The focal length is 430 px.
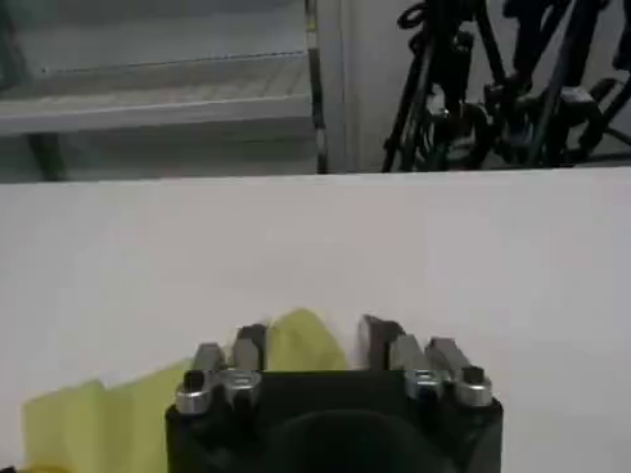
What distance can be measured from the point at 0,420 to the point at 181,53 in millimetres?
1144

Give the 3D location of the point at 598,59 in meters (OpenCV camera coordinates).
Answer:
(0.628, -0.392, 0.951)

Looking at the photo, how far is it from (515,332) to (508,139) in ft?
2.72

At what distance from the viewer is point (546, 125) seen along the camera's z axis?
2.847 feet

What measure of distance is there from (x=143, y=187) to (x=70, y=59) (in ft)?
3.55

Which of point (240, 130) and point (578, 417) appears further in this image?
point (240, 130)

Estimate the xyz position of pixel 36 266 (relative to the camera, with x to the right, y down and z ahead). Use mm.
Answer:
(-197, 21, 295)

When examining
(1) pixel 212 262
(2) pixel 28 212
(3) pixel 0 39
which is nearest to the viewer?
(1) pixel 212 262

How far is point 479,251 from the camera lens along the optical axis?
277 mm

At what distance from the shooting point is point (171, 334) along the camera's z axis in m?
0.23

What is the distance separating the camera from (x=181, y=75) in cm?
98.1

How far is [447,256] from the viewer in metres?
0.28

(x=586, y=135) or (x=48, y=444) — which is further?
(x=586, y=135)

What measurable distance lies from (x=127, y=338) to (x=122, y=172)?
123.3 centimetres

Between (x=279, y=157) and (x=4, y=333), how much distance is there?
1.05 meters

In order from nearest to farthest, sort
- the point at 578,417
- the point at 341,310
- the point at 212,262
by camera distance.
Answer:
the point at 578,417
the point at 341,310
the point at 212,262

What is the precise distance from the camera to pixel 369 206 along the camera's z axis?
1.084ft

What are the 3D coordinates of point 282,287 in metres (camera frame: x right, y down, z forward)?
(-0.020, 0.031, 0.260)

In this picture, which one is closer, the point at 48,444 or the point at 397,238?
the point at 48,444

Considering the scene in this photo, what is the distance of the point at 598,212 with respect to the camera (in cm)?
30.4

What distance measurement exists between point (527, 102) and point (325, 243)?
79.0 cm

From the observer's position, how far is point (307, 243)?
11.63 inches

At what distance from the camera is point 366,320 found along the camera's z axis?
233 millimetres
